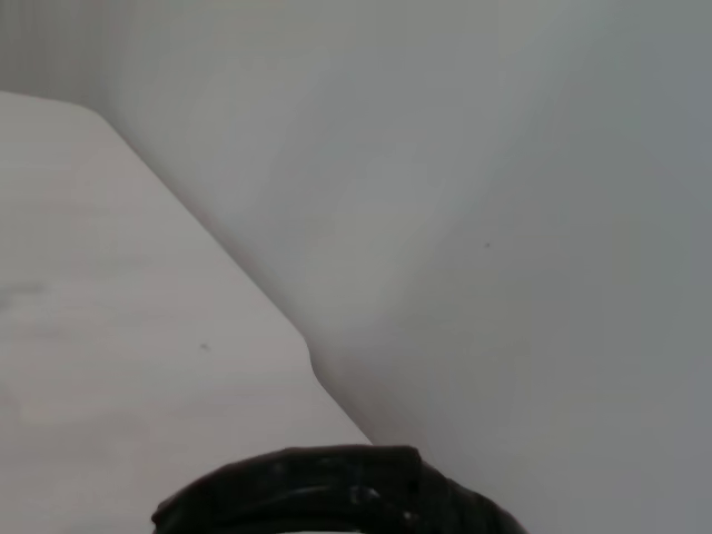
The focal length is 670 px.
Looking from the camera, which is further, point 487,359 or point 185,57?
point 185,57

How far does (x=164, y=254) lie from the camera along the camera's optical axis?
0.56 meters

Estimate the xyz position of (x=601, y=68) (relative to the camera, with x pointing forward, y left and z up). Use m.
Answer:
(0.388, -0.136, 0.114)

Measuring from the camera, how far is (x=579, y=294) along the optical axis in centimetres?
40.4

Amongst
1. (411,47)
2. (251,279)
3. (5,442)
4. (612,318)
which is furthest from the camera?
(251,279)

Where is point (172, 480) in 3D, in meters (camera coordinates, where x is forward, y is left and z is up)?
(0.364, 0.102, -0.113)

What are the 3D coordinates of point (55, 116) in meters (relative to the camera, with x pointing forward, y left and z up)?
(0.683, 0.310, 0.153)

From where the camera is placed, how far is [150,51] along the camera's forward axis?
695mm

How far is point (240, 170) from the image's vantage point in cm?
61.0

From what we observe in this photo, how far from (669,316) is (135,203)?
0.45m

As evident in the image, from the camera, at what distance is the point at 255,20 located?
58.4 cm

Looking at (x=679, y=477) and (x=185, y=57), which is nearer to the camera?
(x=679, y=477)

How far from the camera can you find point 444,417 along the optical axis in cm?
47.3

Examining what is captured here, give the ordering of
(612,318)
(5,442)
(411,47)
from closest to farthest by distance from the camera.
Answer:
1. (5,442)
2. (612,318)
3. (411,47)

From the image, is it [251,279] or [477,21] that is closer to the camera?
[477,21]

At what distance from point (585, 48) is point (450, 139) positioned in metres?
0.10

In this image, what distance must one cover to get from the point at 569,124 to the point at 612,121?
2.6 centimetres

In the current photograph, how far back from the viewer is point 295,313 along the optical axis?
57.0 centimetres

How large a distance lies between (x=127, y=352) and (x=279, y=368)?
111 mm

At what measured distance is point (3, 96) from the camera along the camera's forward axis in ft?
2.19

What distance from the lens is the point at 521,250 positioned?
1.405ft

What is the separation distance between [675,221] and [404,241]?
0.19 meters

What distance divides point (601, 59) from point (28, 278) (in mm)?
384
